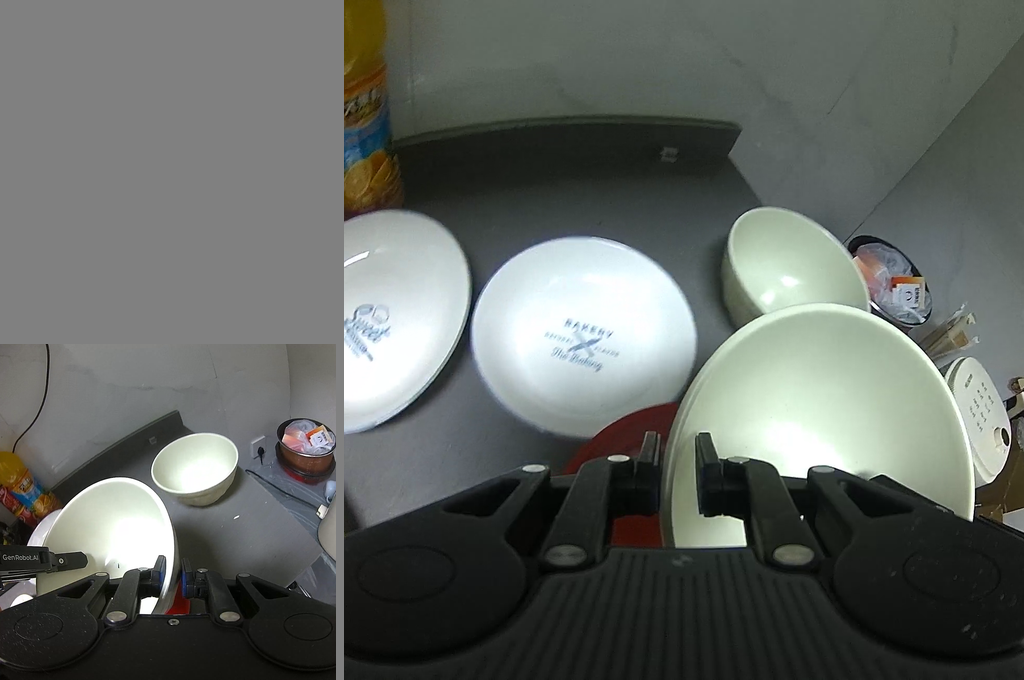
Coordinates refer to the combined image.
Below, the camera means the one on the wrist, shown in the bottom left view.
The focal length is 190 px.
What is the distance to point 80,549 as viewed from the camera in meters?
0.186

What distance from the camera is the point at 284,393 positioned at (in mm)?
550

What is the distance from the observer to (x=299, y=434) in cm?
47.1

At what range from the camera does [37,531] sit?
16.45 inches

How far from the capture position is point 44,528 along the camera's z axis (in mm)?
420

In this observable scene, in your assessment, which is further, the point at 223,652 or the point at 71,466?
the point at 71,466

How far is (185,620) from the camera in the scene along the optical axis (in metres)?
0.056

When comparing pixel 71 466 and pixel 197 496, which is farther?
pixel 71 466

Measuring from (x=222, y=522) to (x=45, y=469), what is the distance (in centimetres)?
46.2

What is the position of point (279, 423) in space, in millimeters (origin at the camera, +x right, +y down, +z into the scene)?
(456, -367, 644)

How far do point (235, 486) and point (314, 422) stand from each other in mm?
471

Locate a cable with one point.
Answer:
[286, 493]

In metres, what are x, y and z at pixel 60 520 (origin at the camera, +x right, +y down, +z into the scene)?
(-0.107, 0.008, 0.174)

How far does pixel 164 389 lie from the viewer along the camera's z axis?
42.8 cm

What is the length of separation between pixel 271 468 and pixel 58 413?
66.2 cm

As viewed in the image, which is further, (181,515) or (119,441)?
(119,441)

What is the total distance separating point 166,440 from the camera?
484mm

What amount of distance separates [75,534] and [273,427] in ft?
2.572

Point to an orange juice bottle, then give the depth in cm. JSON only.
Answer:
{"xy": [13, 473], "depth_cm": 33.7}
